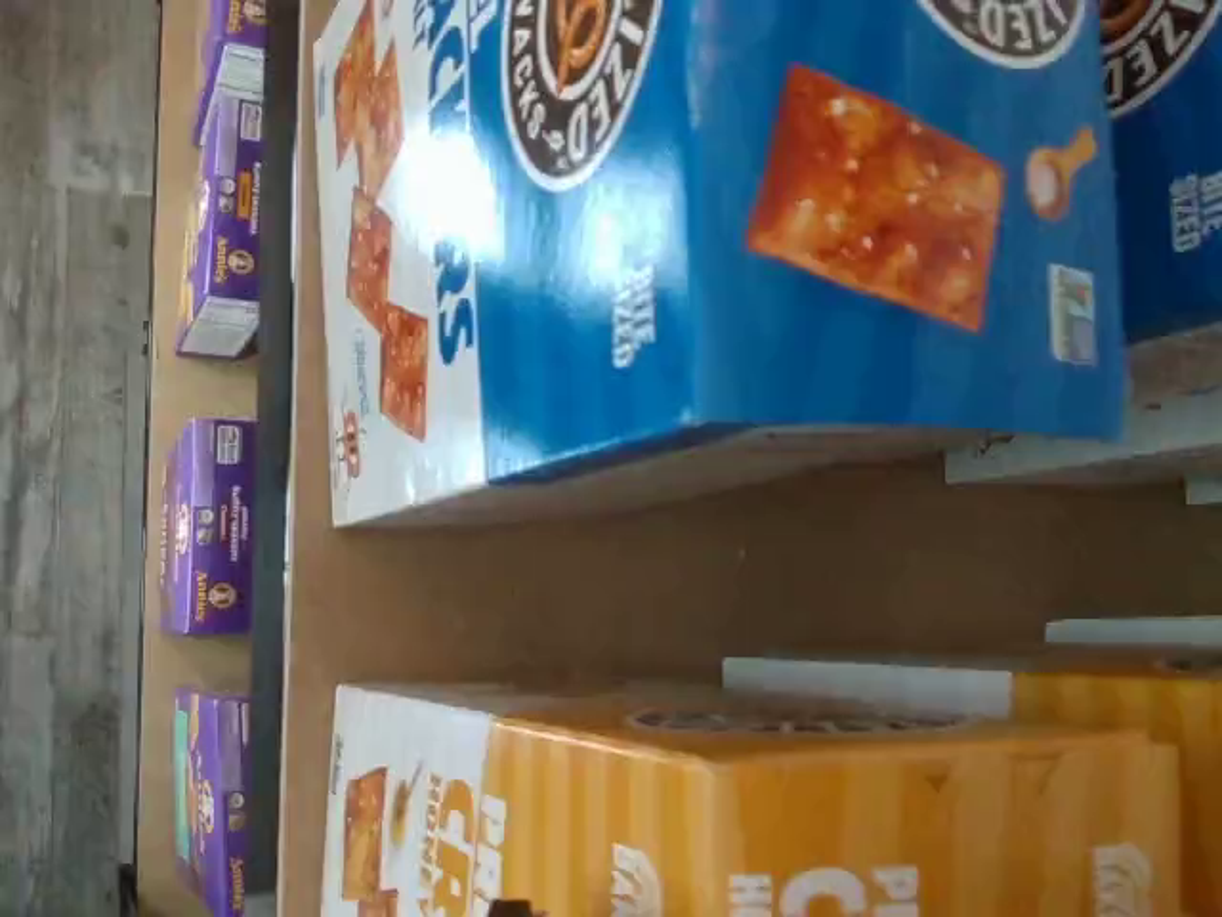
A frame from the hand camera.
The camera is 331 millimetres above the shelf.
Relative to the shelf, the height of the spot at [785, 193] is 217 millimetres.
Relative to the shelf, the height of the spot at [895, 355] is 219 millimetres.
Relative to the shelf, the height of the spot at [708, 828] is 213 millimetres.
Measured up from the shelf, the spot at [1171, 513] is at 0 millimetres.
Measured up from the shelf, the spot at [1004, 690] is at 132 millimetres.
